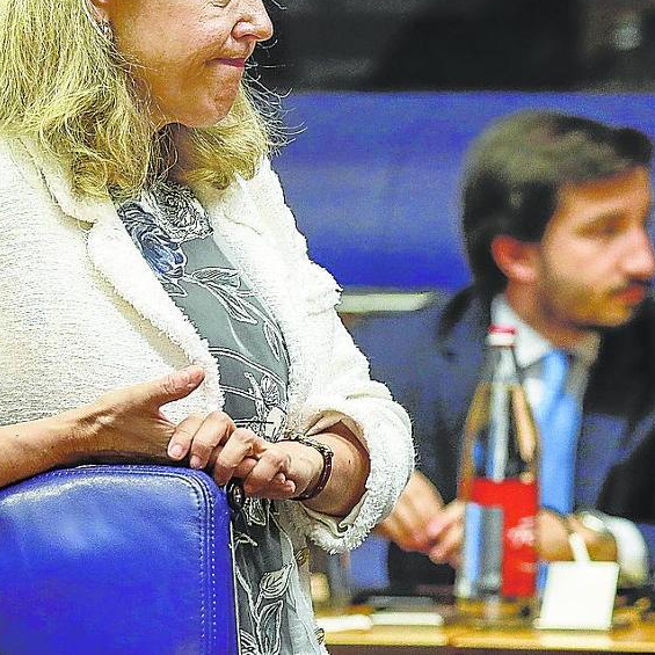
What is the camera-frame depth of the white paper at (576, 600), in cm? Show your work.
Opposite edges: (539, 596), (616, 596)
Physical span across the view ≈ 11.3 cm
Span in pixels = 616 − 539 = 77 px
Focal length ≈ 3970 px
Depth = focal length × physical span ÷ span in pixels = 3970 × 11.3 ÷ 77 = 582.6 cm
